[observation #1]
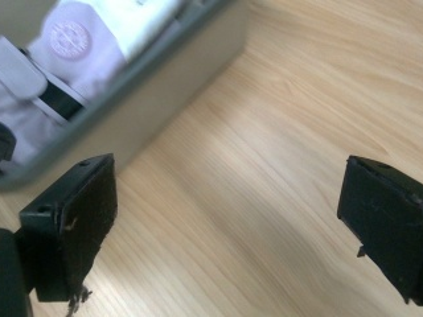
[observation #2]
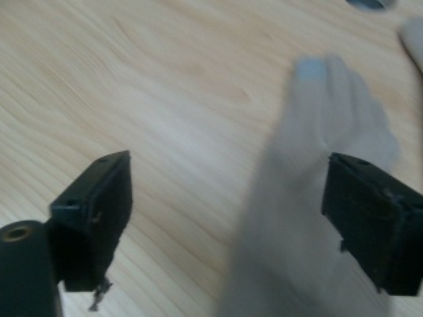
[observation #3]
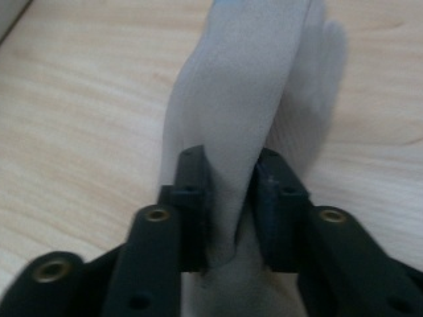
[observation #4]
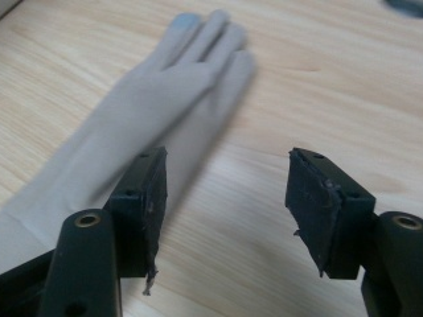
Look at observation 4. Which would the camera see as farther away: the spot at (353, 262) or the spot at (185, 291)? the spot at (185, 291)
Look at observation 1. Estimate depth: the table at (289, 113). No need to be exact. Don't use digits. twenty-six centimetres
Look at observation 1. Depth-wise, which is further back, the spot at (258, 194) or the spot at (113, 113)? the spot at (258, 194)
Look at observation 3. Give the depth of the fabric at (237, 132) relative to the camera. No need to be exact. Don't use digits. ten centimetres
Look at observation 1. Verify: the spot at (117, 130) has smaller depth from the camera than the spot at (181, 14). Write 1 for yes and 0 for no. 1
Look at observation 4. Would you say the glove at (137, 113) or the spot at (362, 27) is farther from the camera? the spot at (362, 27)
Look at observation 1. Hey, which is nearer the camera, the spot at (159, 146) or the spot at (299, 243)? the spot at (299, 243)
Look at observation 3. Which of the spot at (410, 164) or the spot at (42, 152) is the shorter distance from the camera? the spot at (410, 164)
